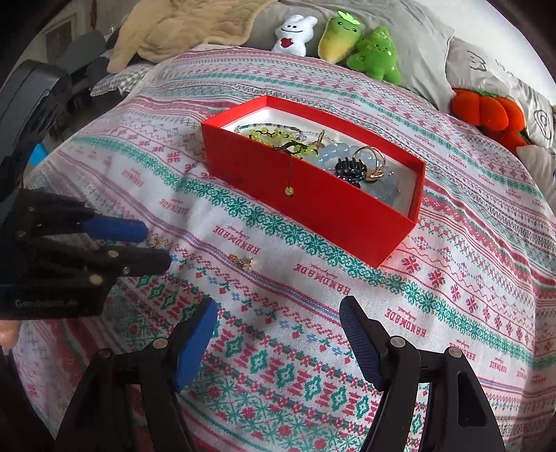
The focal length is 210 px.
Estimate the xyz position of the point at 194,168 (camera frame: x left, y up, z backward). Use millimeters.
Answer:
(87, 78, -198)

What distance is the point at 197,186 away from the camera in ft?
0.59

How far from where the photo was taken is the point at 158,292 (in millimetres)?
128

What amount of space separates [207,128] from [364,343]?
181 millimetres

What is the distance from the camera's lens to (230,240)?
15.7 centimetres

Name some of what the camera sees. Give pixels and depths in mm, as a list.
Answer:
- cloth (452, 278): 145 mm

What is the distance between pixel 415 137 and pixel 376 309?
0.30m

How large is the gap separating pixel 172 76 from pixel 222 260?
0.59 m

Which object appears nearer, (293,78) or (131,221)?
(131,221)

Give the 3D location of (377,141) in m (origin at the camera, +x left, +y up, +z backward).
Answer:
(-0.090, 0.095, -0.166)

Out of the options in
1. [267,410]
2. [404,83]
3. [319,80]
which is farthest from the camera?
[404,83]

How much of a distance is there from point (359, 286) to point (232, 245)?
9.6 centimetres

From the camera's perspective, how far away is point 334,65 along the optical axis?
34.9 cm

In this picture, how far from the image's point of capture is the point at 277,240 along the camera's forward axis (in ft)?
0.52

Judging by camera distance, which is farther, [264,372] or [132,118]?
[132,118]

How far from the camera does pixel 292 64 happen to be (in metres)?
0.34

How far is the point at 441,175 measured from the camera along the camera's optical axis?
22.6cm

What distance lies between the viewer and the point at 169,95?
30.9 cm
